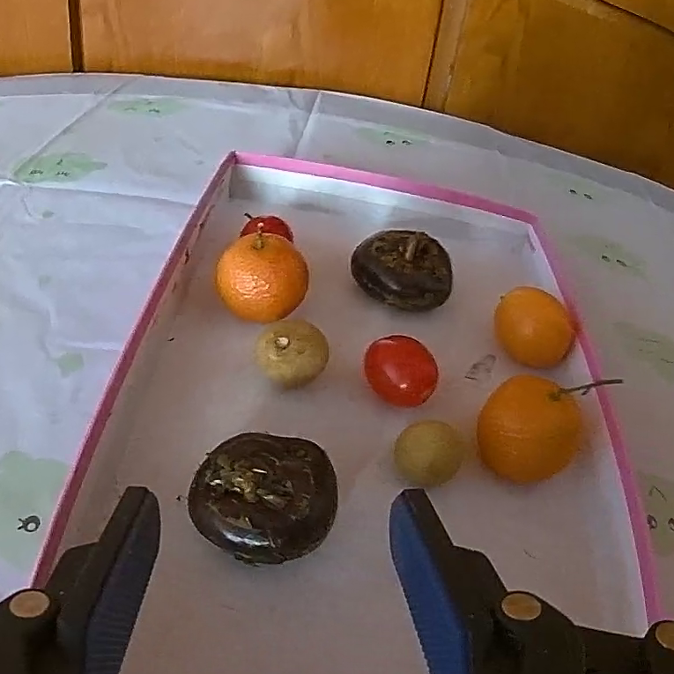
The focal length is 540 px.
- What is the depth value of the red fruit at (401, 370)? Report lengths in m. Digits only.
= 0.200
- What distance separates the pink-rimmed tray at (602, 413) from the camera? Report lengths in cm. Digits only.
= 19.1
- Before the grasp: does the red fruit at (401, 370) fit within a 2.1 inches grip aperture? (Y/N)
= Y.
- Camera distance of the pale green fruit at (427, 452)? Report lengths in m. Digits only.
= 0.178
